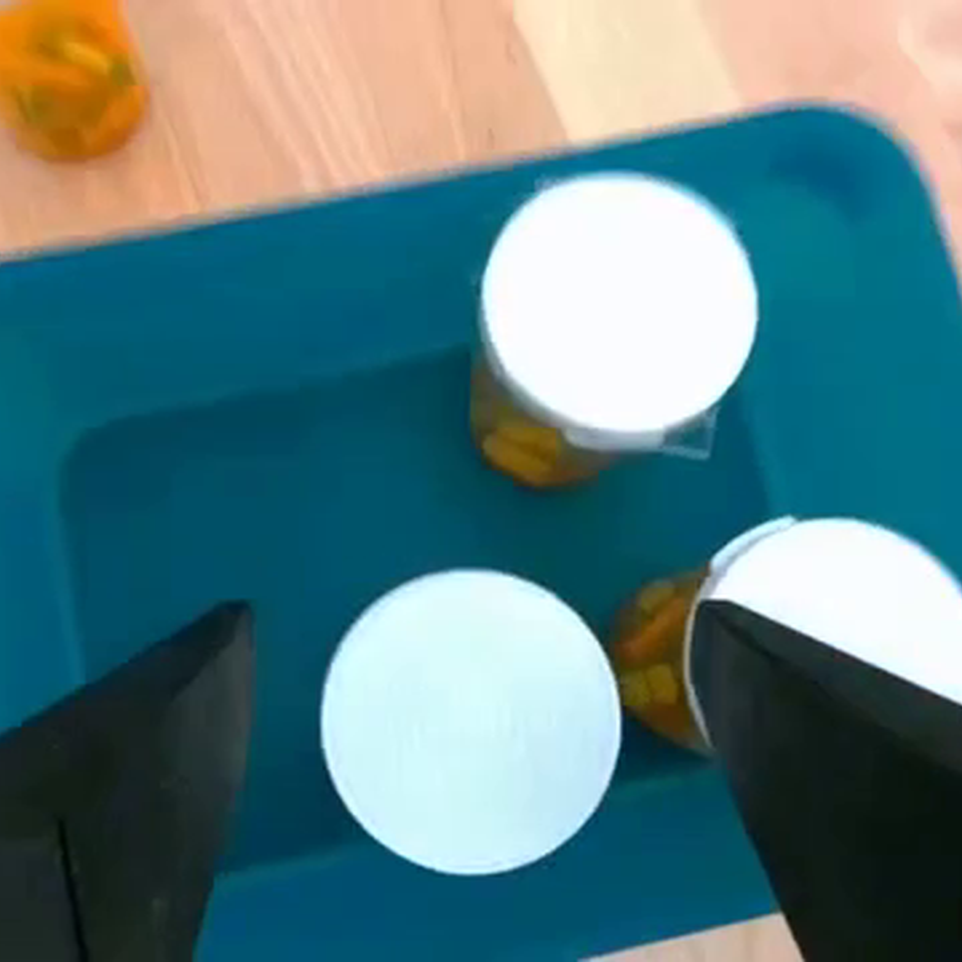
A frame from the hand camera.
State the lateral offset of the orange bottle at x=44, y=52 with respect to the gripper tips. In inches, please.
3.2 inches left.
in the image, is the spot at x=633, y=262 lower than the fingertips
No.
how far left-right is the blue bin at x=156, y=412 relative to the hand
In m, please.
0.066 metres left.
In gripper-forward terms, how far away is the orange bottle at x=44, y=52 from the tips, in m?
0.103 metres.
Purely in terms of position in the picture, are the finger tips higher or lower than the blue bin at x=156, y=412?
Lower.
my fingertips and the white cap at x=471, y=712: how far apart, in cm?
2.4 centimetres.
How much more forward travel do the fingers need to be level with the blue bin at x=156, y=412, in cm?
10.1 centimetres.
